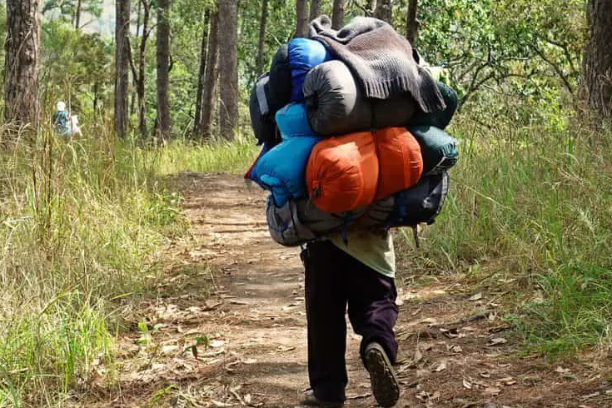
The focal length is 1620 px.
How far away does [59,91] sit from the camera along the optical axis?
10.7 metres

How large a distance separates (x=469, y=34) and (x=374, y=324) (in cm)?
3367

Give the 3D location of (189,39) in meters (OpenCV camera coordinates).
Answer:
(-5.21, -7.35, 72.40)

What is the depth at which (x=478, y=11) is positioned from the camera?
40219mm

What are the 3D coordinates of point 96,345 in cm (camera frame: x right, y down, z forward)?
(-111, 75, 859)

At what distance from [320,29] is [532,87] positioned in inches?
1317

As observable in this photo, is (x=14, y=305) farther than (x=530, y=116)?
No

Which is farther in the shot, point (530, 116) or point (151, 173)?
point (151, 173)

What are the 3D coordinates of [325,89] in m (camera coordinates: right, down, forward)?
(0.08, -0.46, 6.47)

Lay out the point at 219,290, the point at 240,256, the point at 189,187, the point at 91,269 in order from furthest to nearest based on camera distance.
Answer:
1. the point at 189,187
2. the point at 240,256
3. the point at 219,290
4. the point at 91,269

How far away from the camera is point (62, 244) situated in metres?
10.2

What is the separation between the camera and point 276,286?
1262cm

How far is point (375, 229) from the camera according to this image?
290 inches

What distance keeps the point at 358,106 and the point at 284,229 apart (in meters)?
0.74

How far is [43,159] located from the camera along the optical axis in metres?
10.3

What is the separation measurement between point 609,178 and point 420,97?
344cm

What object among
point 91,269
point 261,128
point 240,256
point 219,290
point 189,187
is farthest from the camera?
point 189,187

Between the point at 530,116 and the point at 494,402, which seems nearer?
the point at 494,402

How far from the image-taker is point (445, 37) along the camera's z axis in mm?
40323

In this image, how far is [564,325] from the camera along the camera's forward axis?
8.48 metres

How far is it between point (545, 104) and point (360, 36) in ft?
103

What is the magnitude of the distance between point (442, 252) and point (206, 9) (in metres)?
32.8

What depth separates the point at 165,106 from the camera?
44435 mm
